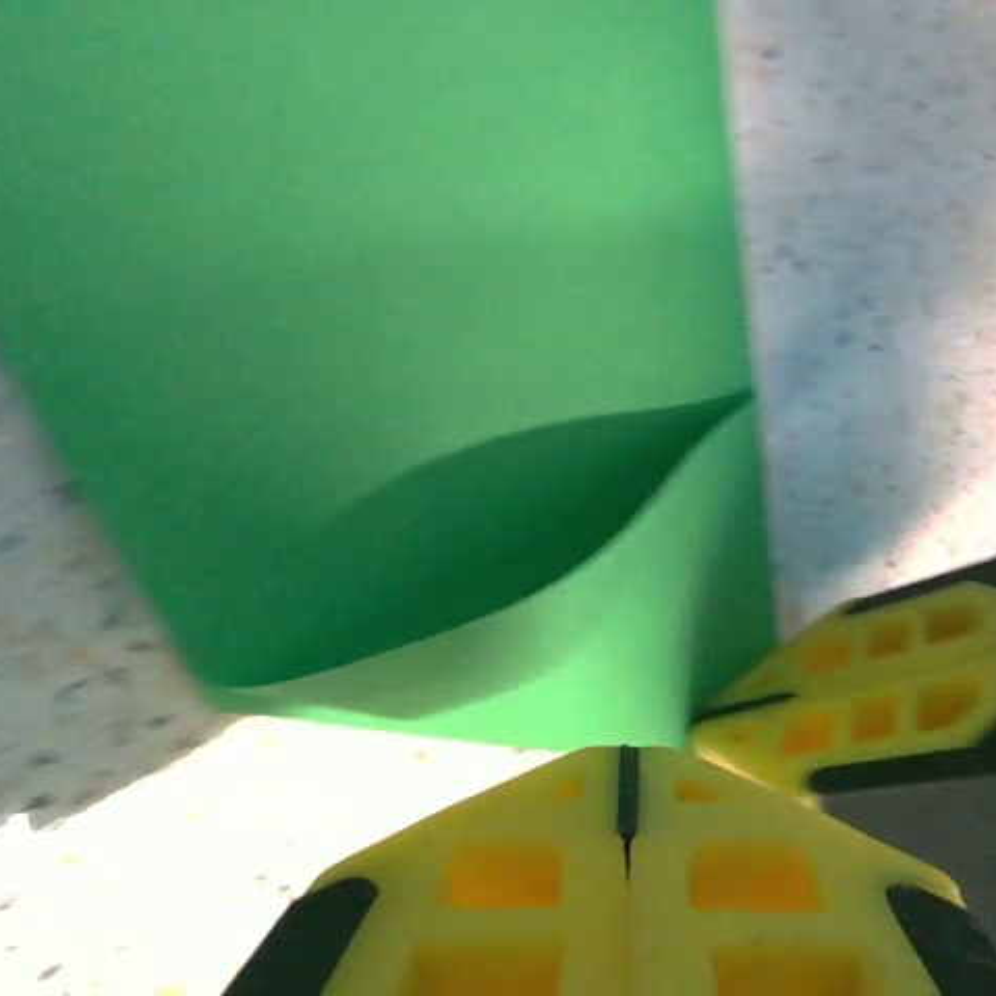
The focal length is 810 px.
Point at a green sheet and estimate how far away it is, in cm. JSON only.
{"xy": [357, 291], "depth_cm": 9.6}
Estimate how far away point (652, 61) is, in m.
0.116
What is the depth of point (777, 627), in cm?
16.8
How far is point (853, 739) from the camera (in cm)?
12.8
